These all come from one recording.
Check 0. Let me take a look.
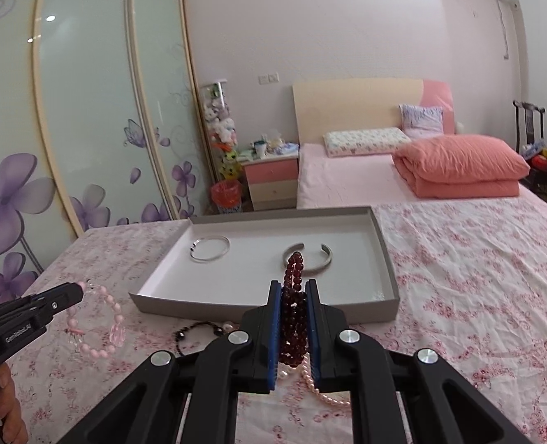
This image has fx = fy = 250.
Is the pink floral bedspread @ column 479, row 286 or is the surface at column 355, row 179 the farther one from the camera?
The farther one is the surface at column 355, row 179.
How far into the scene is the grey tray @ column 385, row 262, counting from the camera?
Maybe 28.6 centimeters.
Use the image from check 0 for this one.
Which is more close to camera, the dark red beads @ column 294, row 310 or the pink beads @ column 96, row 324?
The dark red beads.
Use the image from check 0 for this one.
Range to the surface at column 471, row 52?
Looks like 146.3 centimeters.
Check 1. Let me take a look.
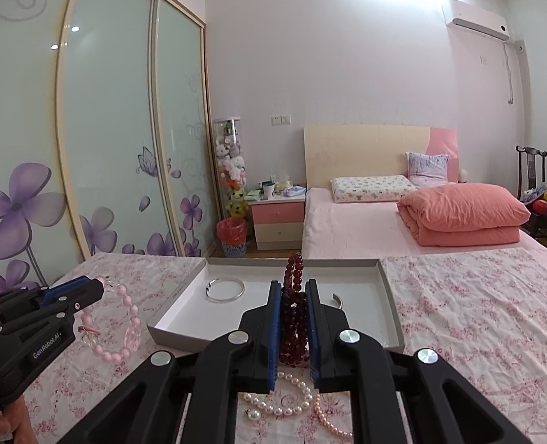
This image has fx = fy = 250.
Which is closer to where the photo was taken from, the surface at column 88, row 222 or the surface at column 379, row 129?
Looks like the surface at column 88, row 222.
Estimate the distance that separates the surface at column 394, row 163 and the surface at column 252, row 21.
That's roughly 193.4 centimeters.
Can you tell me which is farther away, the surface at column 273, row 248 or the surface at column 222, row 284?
The surface at column 273, row 248 is the farther one.
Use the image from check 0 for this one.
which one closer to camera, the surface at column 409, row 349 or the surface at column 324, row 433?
Should be the surface at column 324, row 433.
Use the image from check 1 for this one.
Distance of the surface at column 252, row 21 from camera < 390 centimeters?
yes
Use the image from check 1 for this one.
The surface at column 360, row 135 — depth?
About 204.2 centimeters.
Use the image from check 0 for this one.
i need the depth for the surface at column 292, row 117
The surface at column 292, row 117 sits about 213.1 centimeters away.
